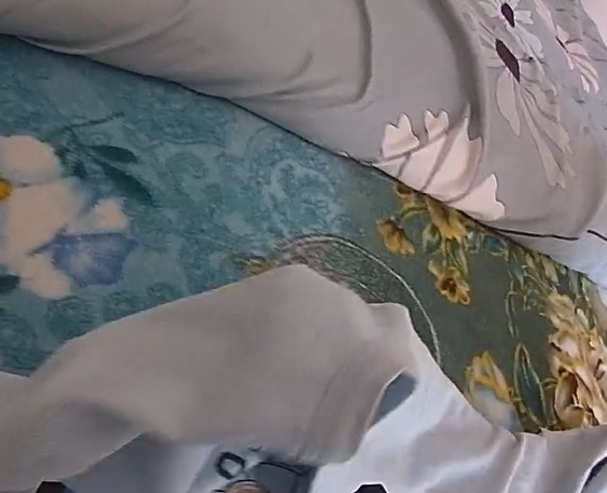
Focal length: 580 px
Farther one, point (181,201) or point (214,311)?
Point (181,201)
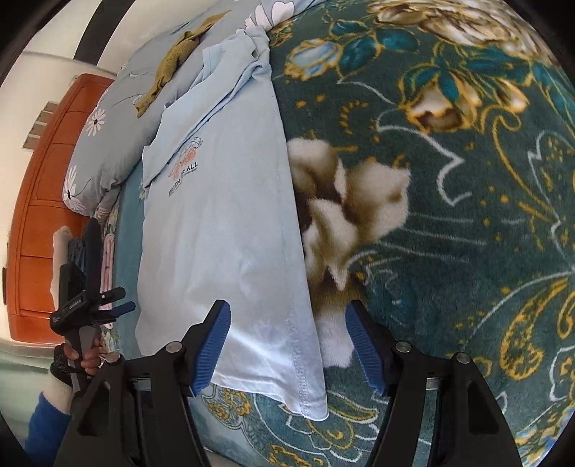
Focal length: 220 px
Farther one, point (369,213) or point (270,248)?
Point (270,248)
